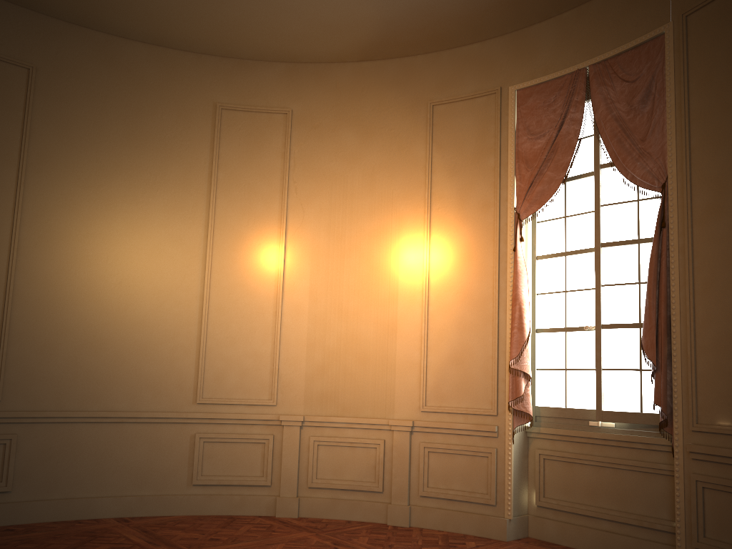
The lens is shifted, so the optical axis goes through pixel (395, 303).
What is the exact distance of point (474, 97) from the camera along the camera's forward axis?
5.63 meters

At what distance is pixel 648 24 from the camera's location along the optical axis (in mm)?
4583

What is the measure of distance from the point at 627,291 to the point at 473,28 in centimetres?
263

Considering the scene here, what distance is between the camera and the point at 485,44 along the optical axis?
18.5 feet

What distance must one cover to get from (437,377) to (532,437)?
931 mm

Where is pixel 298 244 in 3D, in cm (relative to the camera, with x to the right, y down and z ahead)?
(-91, -56, 594)

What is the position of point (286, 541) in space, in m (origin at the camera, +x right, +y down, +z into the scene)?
(-0.82, 1.79, 4.77)

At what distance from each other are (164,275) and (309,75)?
7.74 feet

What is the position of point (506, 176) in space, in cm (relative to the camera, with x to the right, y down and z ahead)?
(94, -108, 538)

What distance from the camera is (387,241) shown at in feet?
19.0

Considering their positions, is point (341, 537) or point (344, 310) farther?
point (344, 310)

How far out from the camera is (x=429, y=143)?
5767 mm

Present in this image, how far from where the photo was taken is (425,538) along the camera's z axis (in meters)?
4.98

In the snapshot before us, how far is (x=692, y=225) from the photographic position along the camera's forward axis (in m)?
4.13

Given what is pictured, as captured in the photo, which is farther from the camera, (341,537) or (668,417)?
(341,537)

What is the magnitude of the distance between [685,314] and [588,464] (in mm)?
1419

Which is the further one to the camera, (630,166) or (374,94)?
(374,94)

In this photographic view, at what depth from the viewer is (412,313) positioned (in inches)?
222

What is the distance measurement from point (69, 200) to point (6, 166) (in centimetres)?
52

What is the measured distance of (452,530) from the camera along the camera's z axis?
522 cm

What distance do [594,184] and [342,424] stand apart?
294cm

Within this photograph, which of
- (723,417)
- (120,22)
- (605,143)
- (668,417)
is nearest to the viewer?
(723,417)

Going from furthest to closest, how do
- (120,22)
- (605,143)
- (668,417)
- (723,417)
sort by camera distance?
1. (120,22)
2. (605,143)
3. (668,417)
4. (723,417)
